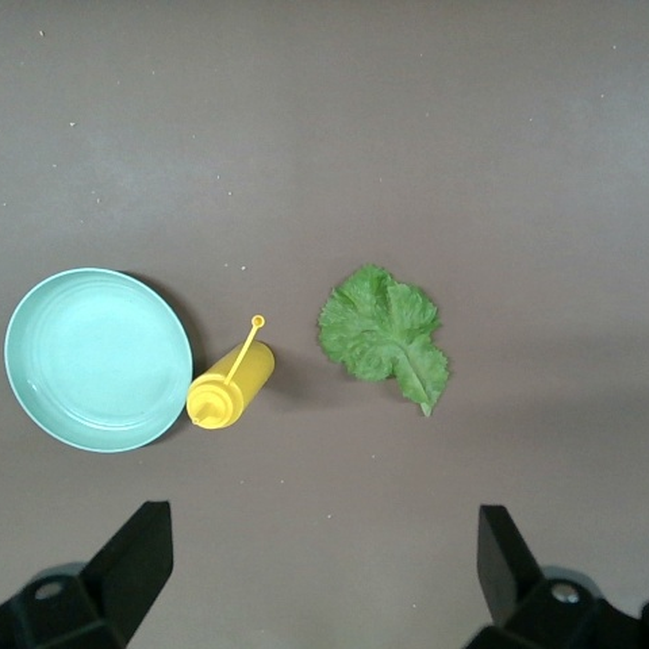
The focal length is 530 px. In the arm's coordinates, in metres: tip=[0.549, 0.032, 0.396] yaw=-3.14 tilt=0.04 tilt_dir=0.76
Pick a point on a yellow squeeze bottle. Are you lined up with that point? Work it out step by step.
Yellow squeeze bottle: at (223, 391)
Spot straight below the gripper: (361, 331)
Offset right in the image ~ -0.105 m
Offset up in the image ~ -0.026 m
Image right, in the arm's axes = (cos(yaw), sin(yaw)) = (cos(-3.14), sin(-3.14)) = (-1.000, -0.002)
Image up, in the arm's axes = (-sin(yaw), cos(yaw)) = (0.002, -1.000)
Move = offset right * image right + offset up * image up = -0.105 * (-1.000, -0.002) + (-0.026) * (0.002, -1.000) = (0.105, 0.026) m
Target = tip + move = (0.549, 0.032) + (0.105, 0.026) = (0.654, 0.058) m
Distance to move = sqrt(0.105**2 + 0.026**2) = 0.108 m
Lined up (within 0.02 m)? 0.108 >= 0.02, so no
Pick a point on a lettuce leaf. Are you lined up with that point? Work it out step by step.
Lettuce leaf: at (377, 321)
Spot straight below the gripper: (361, 331)
Offset right in the image ~ 0.018 m
Offset up in the image ~ 0.010 m
Image right, in the arm's axes = (cos(yaw), sin(yaw)) = (cos(-3.14), sin(-3.14)) = (-1.000, -0.002)
Image up, in the arm's axes = (-sin(yaw), cos(yaw)) = (0.002, -1.000)
Move = offset right * image right + offset up * image up = 0.018 * (-1.000, -0.002) + 0.010 * (0.002, -1.000) = (-0.018, -0.010) m
Target = tip + move = (0.549, 0.032) + (-0.018, -0.010) = (0.531, 0.022) m
Distance to move = sqrt((-0.018)**2 + (-0.010)**2) = 0.021 m
Lined up (within 0.02 m)? 0.021 >= 0.02, so no
